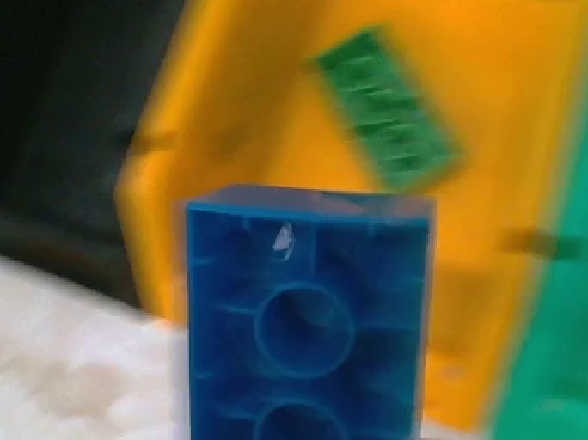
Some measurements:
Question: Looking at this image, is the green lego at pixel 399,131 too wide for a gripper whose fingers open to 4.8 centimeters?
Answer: Nope

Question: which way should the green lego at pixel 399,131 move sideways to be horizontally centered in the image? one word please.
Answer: Left

